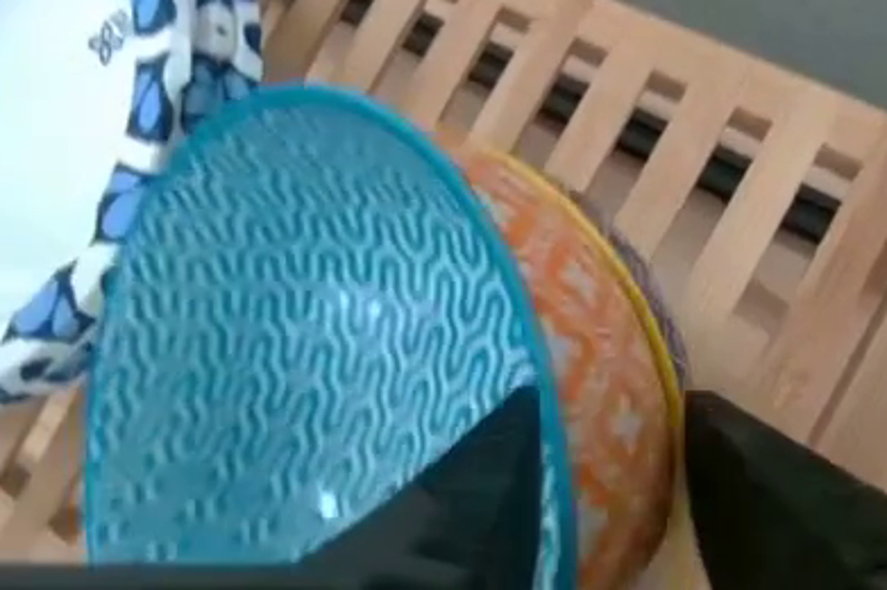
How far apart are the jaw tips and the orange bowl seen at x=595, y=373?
0.4 inches
